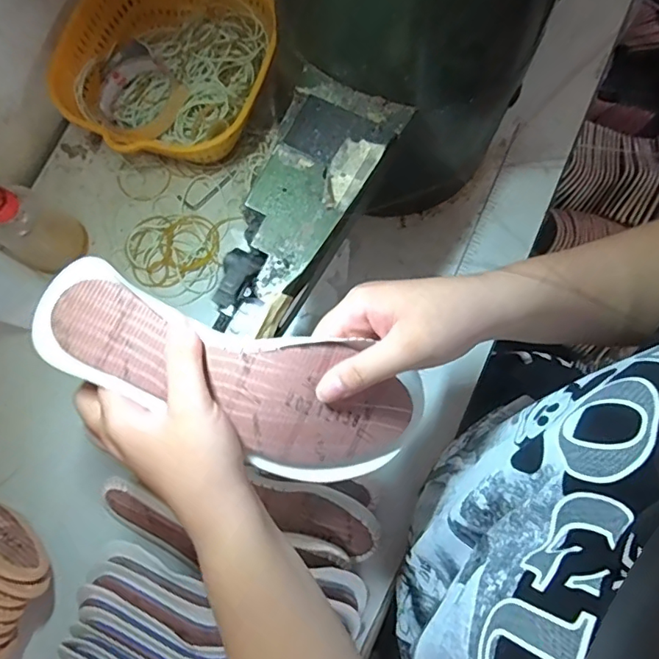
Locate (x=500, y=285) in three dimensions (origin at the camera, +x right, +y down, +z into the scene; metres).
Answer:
(0.108, -0.028, 0.327)

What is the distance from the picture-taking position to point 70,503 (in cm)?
52.2

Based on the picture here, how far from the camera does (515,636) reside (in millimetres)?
235

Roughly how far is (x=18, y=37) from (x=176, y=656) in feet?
1.909

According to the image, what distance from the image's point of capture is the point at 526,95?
1.934 ft

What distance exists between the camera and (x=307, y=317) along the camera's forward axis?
540 mm

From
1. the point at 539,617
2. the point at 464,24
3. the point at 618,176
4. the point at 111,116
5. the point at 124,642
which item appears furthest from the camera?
the point at 618,176

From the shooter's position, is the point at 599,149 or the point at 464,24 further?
the point at 599,149

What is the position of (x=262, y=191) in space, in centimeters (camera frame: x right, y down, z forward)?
(-4.8, -9.8, 36.8)

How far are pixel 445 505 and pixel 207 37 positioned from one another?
0.503 meters

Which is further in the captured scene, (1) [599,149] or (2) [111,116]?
(1) [599,149]

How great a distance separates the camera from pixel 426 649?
299 millimetres

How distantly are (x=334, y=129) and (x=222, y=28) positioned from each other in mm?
273

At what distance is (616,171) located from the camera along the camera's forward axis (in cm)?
103.1

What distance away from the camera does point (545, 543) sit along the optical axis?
26.9cm

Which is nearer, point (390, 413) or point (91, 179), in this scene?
point (390, 413)

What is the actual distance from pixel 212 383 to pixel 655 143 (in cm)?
109.8

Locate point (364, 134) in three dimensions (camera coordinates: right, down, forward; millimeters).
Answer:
(25, -142, 375)

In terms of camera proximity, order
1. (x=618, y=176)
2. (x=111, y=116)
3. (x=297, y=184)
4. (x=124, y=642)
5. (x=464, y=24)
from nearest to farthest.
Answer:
(x=464, y=24) < (x=297, y=184) < (x=124, y=642) < (x=111, y=116) < (x=618, y=176)

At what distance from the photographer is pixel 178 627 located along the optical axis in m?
0.444

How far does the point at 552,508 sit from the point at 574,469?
2.7 centimetres

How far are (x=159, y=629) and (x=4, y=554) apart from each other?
0.477ft

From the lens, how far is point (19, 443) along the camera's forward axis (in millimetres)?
531
